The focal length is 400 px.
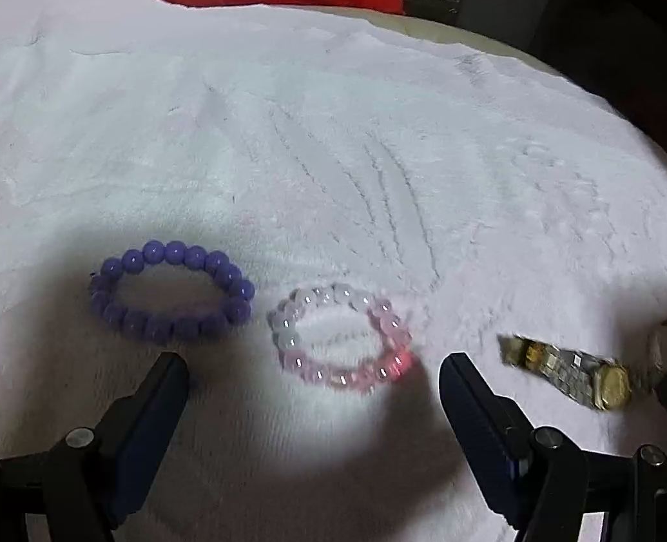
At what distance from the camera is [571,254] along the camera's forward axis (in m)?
0.190

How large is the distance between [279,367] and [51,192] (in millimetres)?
149

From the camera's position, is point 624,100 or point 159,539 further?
point 624,100

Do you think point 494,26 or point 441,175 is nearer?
point 441,175

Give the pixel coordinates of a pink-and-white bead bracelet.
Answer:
[341, 338]

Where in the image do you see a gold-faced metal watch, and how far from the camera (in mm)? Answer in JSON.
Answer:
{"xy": [568, 373], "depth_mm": 147}

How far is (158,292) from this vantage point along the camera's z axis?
13.8 centimetres

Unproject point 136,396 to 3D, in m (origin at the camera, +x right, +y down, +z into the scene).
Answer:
(-0.048, 0.031, 0.086)

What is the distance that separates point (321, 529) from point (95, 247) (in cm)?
13.9

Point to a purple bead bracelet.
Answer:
[172,294]

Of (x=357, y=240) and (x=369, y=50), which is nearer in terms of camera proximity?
(x=357, y=240)

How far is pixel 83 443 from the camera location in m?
0.066

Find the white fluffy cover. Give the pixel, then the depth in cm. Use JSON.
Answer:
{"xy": [247, 147], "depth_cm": 20.0}

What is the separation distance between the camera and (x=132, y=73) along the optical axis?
0.808ft

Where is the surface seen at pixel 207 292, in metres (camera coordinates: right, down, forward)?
(-0.046, 0.008, 0.141)

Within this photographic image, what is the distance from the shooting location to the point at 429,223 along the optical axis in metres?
0.184

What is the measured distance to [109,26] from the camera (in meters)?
0.300

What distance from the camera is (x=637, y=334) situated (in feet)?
0.547

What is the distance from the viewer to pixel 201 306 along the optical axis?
13.7 cm

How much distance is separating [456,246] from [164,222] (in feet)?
0.434

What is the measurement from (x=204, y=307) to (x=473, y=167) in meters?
0.171
